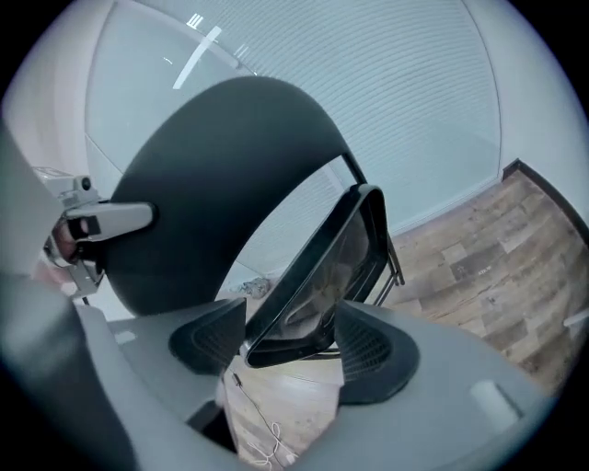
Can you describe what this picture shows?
A wide-angle view past two gripper fingers shows a dark chair, a black-framed object between the fingers, a wood-look floor and a frosted, striped glass panel behind.

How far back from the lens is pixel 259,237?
around 101.6 centimetres

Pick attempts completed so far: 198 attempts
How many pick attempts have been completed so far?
198 attempts

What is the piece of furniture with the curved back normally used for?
Sitting on.

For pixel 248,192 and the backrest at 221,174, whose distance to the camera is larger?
pixel 248,192

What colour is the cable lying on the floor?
The cable on the floor is white.

